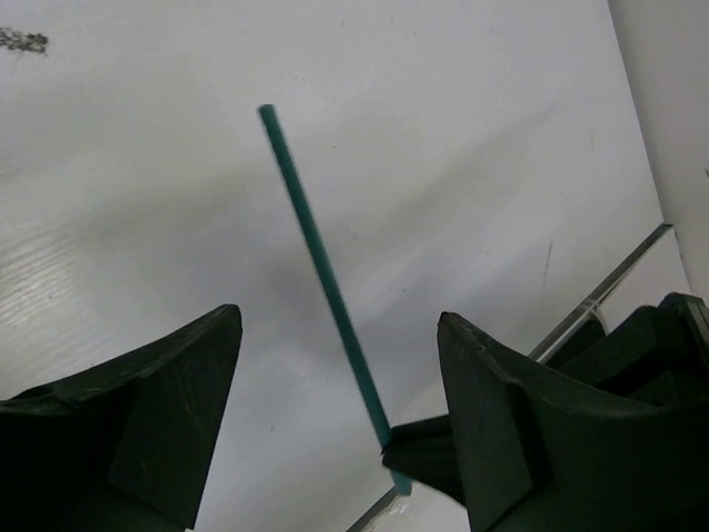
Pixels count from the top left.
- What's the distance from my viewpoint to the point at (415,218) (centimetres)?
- 36.1 centimetres.
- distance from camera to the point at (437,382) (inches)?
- 14.8 inches.
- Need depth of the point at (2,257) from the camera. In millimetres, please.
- 229 millimetres.
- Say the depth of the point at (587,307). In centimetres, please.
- 47.8 centimetres.
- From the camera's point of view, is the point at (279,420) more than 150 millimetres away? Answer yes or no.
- Yes.
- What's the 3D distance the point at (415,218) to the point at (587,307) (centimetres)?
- 25.2 centimetres.
